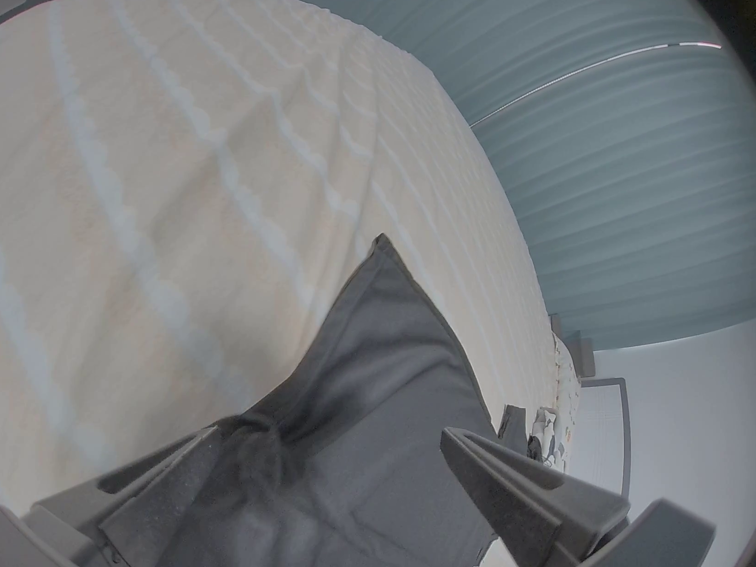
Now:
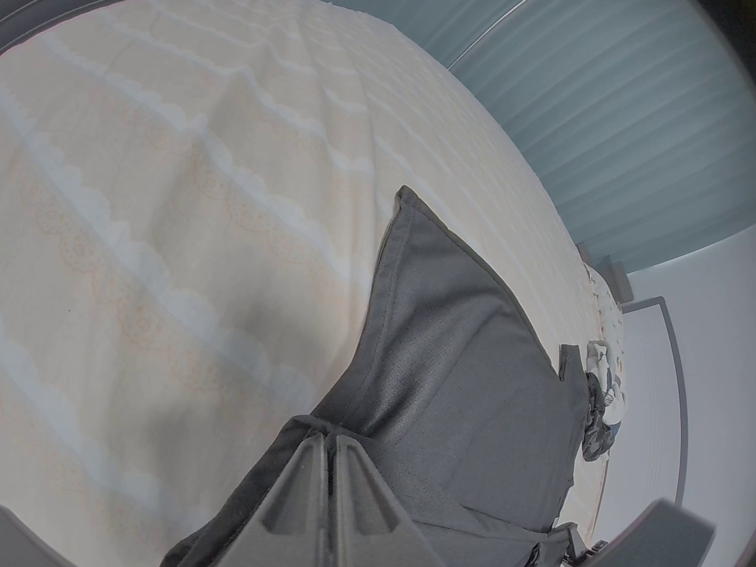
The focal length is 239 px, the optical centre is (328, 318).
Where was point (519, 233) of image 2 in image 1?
[487, 295]
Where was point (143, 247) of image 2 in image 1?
[142, 236]
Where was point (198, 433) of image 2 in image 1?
[149, 404]
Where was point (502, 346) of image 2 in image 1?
[440, 394]
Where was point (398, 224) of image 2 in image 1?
[366, 266]
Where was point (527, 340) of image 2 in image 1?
[469, 394]
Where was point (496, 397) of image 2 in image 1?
[424, 438]
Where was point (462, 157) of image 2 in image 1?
[451, 216]
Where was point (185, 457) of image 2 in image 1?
[133, 421]
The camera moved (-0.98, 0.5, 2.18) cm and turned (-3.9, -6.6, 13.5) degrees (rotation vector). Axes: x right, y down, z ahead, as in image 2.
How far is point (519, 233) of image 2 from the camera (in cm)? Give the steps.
In image 1: (487, 295)
Lens distortion: too large to triangulate
Depth by eye ≈ 32.6 cm
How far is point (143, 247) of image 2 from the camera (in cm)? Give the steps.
In image 1: (142, 236)
Lens distortion: too large to triangulate
Depth by eye ≈ 9.1 cm
